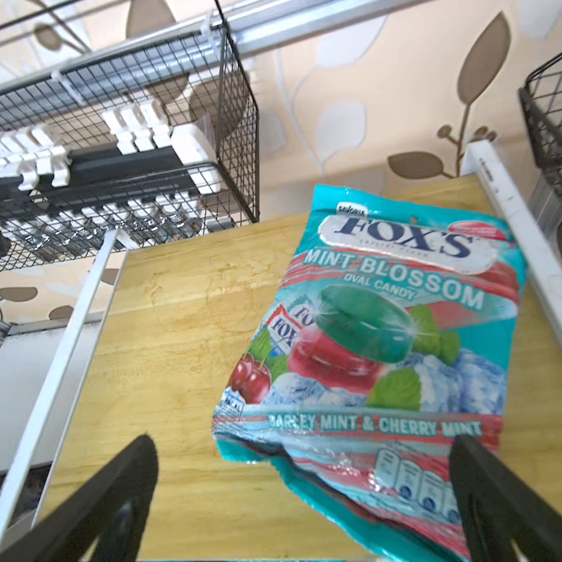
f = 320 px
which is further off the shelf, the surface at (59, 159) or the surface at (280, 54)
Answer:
The surface at (59, 159) is higher.
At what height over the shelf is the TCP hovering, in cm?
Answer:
The tips are 7.1 centimetres up.
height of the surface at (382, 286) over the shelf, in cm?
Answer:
Its height is 3.3 centimetres.
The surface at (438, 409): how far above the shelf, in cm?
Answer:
Its height is 2.6 centimetres.
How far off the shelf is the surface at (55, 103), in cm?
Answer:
Its height is 6.6 centimetres.
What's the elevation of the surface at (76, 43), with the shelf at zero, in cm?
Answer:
Its height is 9.6 centimetres.
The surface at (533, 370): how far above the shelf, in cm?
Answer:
It's 0.0 centimetres up.
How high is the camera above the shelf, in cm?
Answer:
It's 17.4 centimetres up.
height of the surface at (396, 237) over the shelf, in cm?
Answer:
It's 2.6 centimetres up.
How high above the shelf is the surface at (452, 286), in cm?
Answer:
It's 3.0 centimetres up.
